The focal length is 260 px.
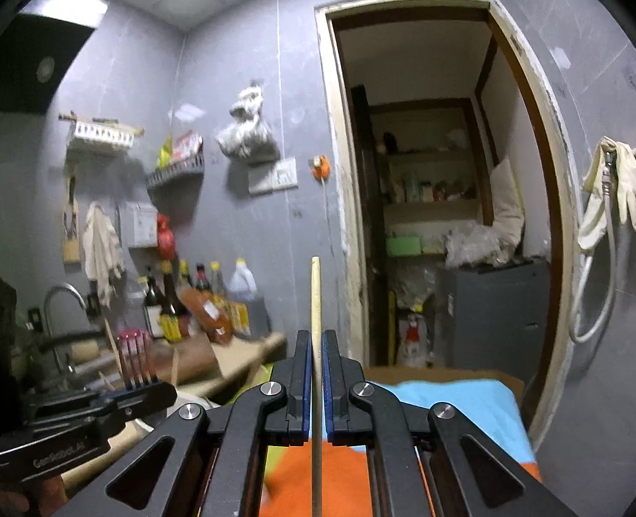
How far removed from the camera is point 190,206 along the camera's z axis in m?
0.934

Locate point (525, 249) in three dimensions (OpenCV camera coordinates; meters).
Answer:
(1.181, -0.068, 1.141)

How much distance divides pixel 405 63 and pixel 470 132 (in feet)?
2.361

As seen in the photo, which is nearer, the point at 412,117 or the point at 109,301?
the point at 109,301

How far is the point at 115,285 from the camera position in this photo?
2.367ft

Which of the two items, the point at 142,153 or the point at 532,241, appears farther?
the point at 532,241

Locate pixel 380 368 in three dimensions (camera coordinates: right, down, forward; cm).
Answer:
(13.4, 23.4, 51.1)

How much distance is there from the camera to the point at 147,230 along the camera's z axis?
2.691 ft

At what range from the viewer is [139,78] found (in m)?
0.746

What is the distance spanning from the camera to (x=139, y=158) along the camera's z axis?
83.1 cm

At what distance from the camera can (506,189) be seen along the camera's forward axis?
121.4 cm

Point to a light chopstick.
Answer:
(316,300)

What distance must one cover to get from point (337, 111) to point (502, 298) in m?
0.967

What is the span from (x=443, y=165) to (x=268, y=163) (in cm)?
155.3

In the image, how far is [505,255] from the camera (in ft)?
3.119

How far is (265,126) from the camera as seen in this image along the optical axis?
2.440 feet

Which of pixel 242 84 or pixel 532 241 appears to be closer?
pixel 242 84

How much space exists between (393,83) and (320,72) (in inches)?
55.53
